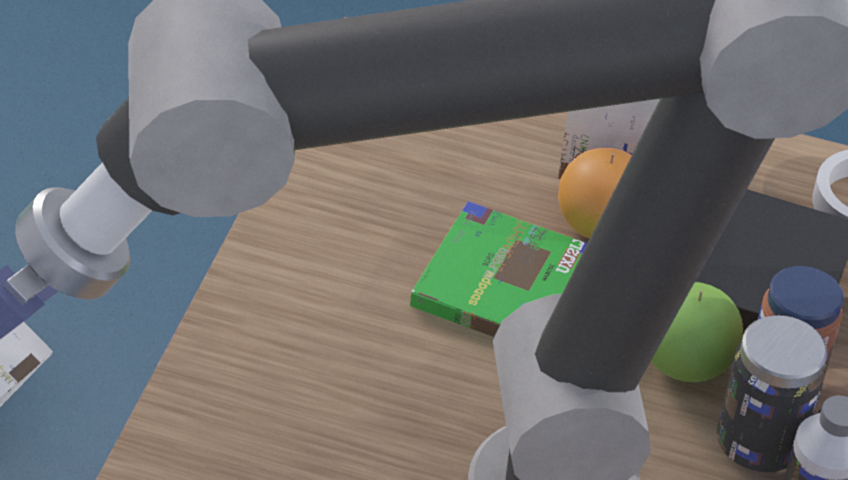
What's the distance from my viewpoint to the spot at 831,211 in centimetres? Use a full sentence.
In camera coordinates, the spot at 831,211 has a depth of 203 centimetres.
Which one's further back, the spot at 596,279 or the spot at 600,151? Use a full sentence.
When the spot at 596,279 and the spot at 600,151 are compared by camera distance, the farther is the spot at 600,151.
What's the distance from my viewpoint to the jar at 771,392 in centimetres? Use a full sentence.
The estimated depth of the jar at 771,392 from the camera is 177 centimetres.
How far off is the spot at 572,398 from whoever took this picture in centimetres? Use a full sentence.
Looking through the camera, the spot at 572,398 is about 163 centimetres away.
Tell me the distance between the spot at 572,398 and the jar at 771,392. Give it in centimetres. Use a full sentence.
The jar at 771,392 lies at a distance from the spot at 572,398 of about 21 centimetres.
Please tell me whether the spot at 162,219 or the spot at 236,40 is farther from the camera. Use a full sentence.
In this photo, of the spot at 162,219 and the spot at 236,40, the more distant one is the spot at 162,219.
